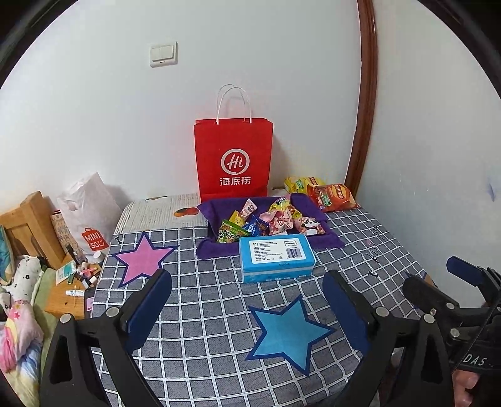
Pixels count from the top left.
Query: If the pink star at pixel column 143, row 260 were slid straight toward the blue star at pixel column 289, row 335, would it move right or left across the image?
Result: Right
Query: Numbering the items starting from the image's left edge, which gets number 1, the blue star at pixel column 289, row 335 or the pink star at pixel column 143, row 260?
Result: The pink star
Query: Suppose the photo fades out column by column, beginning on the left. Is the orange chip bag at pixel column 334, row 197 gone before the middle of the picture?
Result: No
